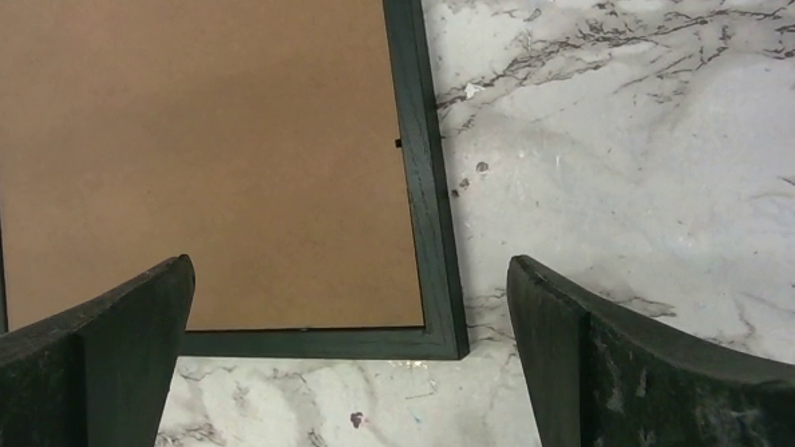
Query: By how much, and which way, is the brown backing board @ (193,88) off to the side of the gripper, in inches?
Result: left: 4.2
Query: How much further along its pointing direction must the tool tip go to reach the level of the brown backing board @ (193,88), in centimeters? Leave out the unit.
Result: 19.2
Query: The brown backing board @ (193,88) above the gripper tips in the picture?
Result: yes
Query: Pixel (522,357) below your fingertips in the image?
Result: yes
